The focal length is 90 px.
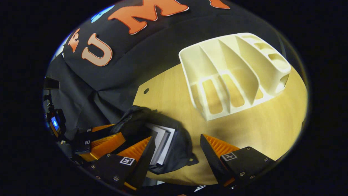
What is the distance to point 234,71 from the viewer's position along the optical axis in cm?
27.7

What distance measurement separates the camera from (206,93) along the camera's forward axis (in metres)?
0.33

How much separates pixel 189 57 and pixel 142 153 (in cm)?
31.3

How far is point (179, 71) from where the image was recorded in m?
0.51

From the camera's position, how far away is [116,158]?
5.9 centimetres

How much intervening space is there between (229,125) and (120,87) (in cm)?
78.0

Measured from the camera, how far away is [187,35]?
35.6 centimetres

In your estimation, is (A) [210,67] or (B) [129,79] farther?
(B) [129,79]

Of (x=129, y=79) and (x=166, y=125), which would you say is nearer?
(x=166, y=125)

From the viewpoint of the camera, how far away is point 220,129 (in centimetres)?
23.2

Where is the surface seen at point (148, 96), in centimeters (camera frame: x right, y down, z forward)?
(-16.0, -0.9, 54.7)

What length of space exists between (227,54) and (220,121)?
26.2 centimetres

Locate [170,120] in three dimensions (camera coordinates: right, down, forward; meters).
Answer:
(-0.013, 0.094, 0.315)

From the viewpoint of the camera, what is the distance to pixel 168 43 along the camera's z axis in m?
0.40

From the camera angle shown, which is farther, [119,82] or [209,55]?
[119,82]

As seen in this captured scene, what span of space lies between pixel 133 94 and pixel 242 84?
2.429ft

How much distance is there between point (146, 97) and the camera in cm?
55.9
